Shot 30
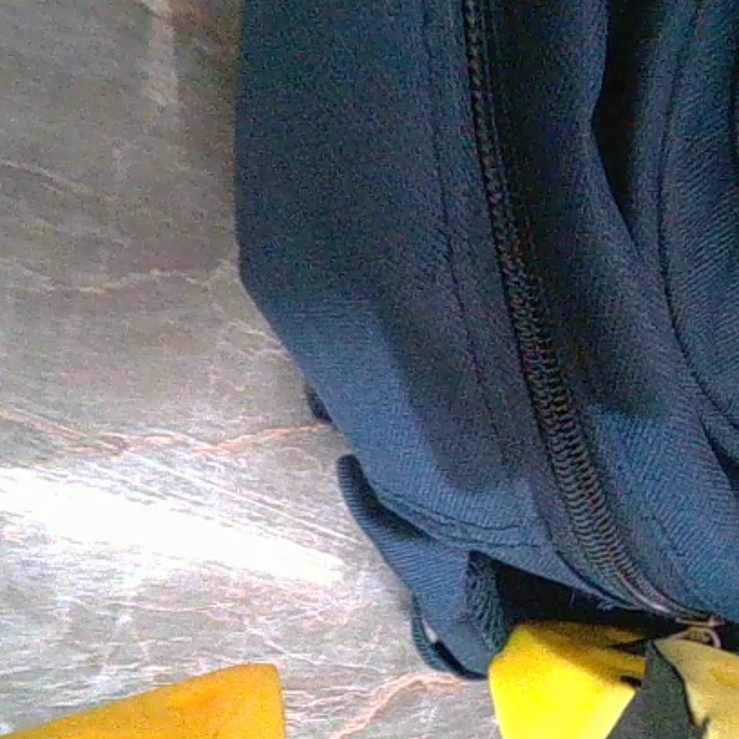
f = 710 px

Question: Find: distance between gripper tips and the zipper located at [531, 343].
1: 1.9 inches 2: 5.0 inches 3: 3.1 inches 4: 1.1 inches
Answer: 1: 1.9 inches

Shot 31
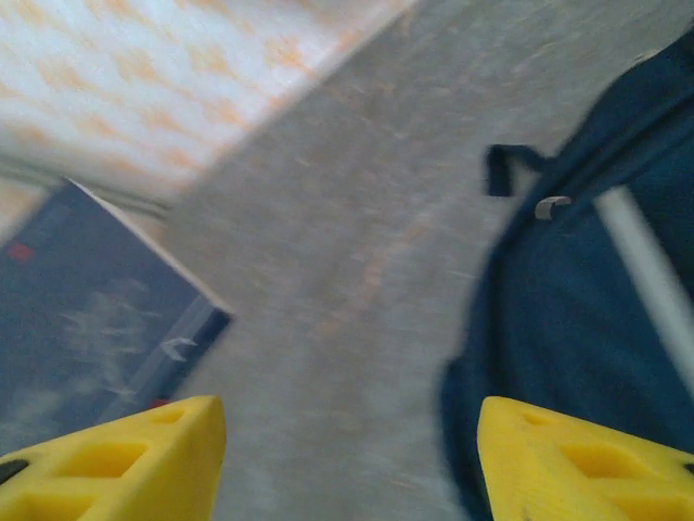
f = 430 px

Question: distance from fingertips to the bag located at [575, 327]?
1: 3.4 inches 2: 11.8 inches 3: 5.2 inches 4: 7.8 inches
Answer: 3: 5.2 inches

